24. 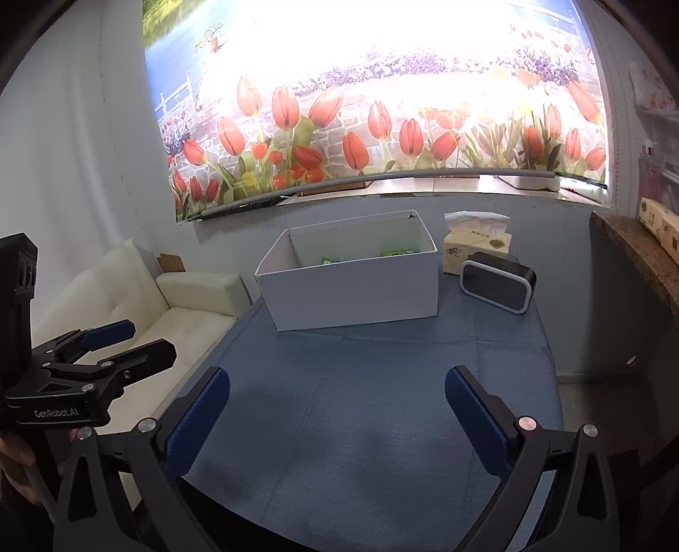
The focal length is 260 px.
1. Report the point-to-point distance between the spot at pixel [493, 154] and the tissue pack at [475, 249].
290mm
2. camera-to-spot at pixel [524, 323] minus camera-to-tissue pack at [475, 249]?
-88mm
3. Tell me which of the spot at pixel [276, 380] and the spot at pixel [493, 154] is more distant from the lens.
the spot at pixel [493, 154]
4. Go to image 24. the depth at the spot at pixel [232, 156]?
676mm
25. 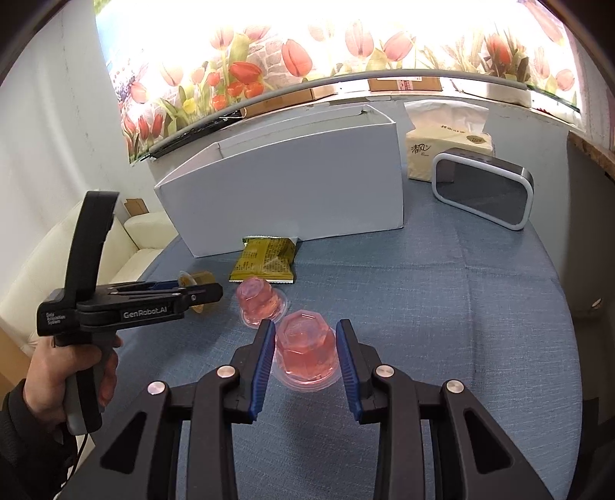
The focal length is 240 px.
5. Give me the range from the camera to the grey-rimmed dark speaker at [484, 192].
207mm
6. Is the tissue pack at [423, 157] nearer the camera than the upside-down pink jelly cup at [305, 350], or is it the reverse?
the upside-down pink jelly cup
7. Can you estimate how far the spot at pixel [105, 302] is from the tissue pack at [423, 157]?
401mm
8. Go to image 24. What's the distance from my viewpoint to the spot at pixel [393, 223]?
533mm
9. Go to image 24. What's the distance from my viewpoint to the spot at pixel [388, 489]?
210mm
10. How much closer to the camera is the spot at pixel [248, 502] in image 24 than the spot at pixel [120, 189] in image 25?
782mm
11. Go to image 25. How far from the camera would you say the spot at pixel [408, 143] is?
292mm
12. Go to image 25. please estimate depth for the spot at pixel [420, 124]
275mm
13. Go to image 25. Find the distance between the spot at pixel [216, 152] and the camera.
387mm
